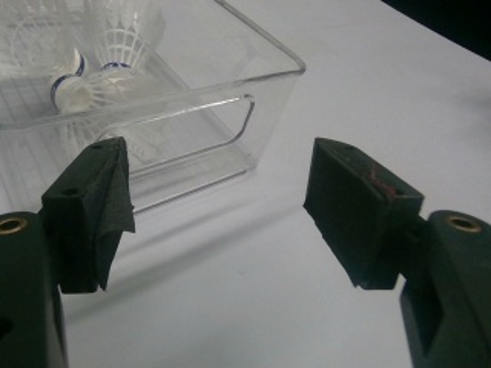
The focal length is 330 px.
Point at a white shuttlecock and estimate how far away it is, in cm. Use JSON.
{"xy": [125, 22], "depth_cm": 23.1}
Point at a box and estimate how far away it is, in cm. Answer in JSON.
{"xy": [226, 71], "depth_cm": 31.9}
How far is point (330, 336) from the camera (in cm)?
16.5
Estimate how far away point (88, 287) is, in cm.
8.1
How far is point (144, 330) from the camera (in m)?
0.147
